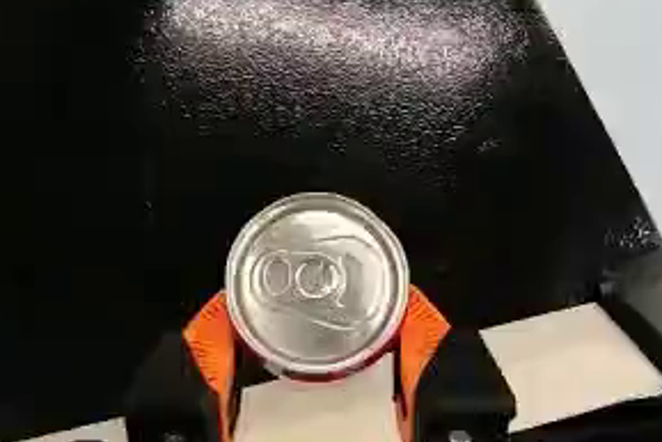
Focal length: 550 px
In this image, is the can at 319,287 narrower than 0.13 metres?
Yes.
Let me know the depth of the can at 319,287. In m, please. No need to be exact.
0.17
